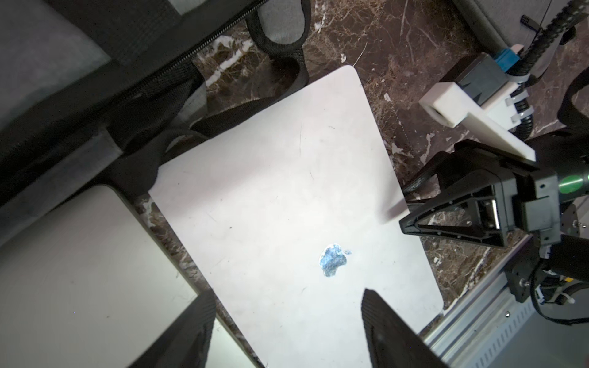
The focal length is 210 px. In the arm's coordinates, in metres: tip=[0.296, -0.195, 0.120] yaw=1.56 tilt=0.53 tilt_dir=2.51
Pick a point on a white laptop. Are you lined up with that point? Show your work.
White laptop: at (286, 207)
Spot straight below the gripper: (255, 239)
Offset right in the image ≈ 0.030 m
Offset up in the image ≈ 0.025 m
Image right, in the arm's axes = (cos(yaw), sin(yaw)) = (cos(1.56), sin(1.56)) = (0.011, 1.000)
Image up, in the arm's axes = (-sin(yaw), cos(yaw)) = (-1.000, 0.011)
Move = offset right × image right + offset up × image up = 0.030 × (0.011, 1.000) + 0.025 × (-1.000, 0.011) = (-0.025, 0.030) m
Goal = tip + move = (0.296, -0.195) + (-0.025, 0.030) = (0.271, -0.165) m
Length of the move = √((-0.025)² + 0.030²) = 0.039 m
Lined up (within 0.02 m)? 0.039 ≥ 0.02, so no
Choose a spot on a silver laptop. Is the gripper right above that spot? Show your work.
Silver laptop: at (79, 270)
Spot straight below the gripper: (255, 239)
Offset right in the image ≈ -0.121 m
Offset up in the image ≈ -0.006 m
Image right, in the arm's axes = (cos(yaw), sin(yaw)) = (cos(1.56), sin(1.56)) = (0.011, 1.000)
Image up, in the arm's axes = (-sin(yaw), cos(yaw)) = (-1.000, 0.011)
Move = offset right × image right + offset up × image up = -0.121 × (0.011, 1.000) + (-0.006) × (-1.000, 0.011) = (0.005, -0.121) m
Goal = tip + move = (0.296, -0.195) + (0.005, -0.121) = (0.301, -0.316) m
Length of the move = √(0.005² + (-0.121)²) = 0.121 m
Lined up (within 0.02 m)? 0.121 ≥ 0.02, so no
